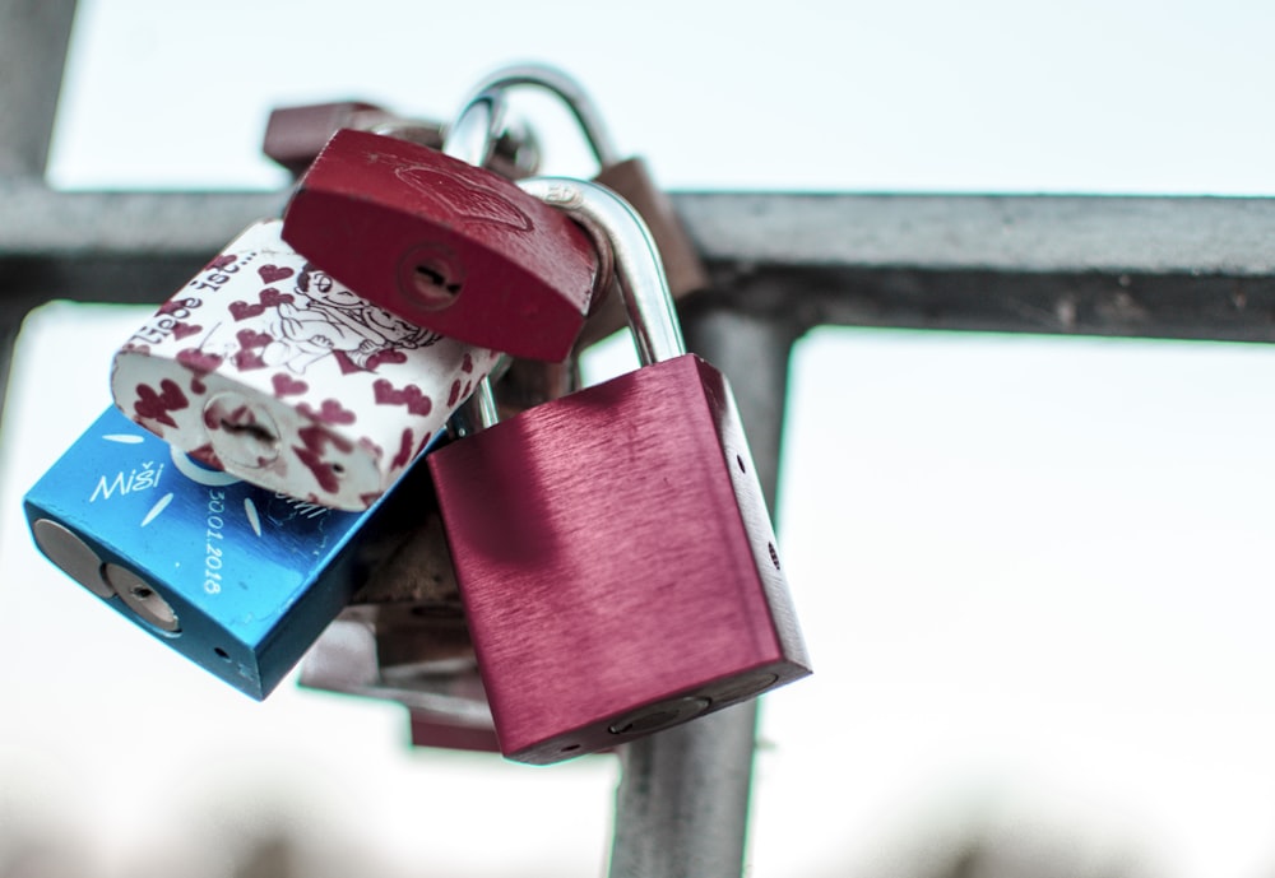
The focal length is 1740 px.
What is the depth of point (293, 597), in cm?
21.9
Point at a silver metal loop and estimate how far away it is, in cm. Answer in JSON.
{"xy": [625, 259], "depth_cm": 23.6}
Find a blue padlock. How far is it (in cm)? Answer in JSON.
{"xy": [208, 548], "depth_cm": 22.1}
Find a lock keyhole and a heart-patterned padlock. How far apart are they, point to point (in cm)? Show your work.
Lock keyhole: pixel (241, 430), depth ~ 20.8 cm
Heart-patterned padlock: pixel (291, 376), depth ~ 20.4 cm
Difference in the image plane ~ 0.9 cm
Depth difference = 20.8 - 20.4 = 0.4 cm
Distance = sqrt(difference in the image plane**2 + depth difference**2) = sqrt(0.9**2 + 0.4**2) = 1.0 cm
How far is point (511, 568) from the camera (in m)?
0.21
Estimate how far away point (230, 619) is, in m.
0.22
